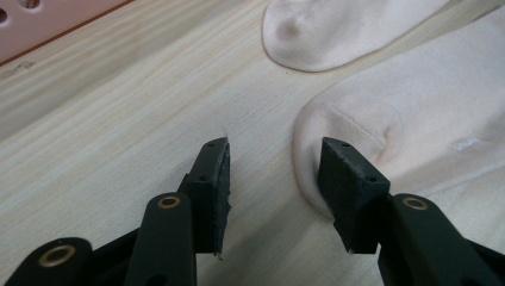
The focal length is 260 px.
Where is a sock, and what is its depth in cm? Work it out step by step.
Position in the image: (416, 110)
Opposite edges: (386, 62), (443, 187)
Apparent span = sqrt((443 - 386)**2 + (187 - 62)**2) = 137 px
Real span ~ 7.0 cm
Distance = focal length * real span / apparent span = 260 * 7.0 / 137 = 13.3 cm
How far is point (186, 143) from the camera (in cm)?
12.0
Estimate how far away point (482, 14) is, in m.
0.15
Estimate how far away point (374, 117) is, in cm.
12.5
